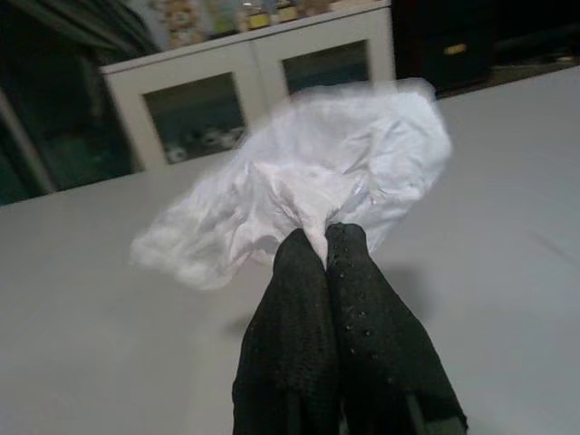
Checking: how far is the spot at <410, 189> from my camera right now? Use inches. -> The spot at <410, 189> sits about 4.6 in away.
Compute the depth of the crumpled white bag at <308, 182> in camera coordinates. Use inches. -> It's about 4.6 in away.
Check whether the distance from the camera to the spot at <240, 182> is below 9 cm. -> No
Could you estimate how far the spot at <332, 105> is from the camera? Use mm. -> Looks like 128 mm.
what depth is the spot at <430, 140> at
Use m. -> Looks like 0.120 m.
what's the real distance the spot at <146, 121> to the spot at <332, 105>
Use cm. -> ~87.4 cm
